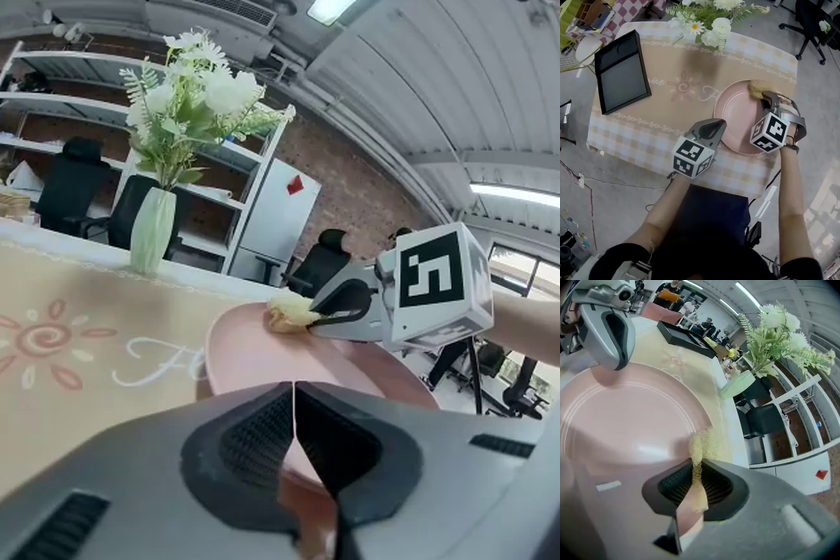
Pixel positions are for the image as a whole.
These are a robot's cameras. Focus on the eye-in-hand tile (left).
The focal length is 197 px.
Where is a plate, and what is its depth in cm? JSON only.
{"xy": [251, 352], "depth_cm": 19.4}
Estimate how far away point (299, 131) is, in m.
2.04
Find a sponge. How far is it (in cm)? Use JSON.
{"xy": [288, 310], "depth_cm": 24.7}
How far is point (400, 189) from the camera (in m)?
2.90
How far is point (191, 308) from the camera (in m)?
0.24
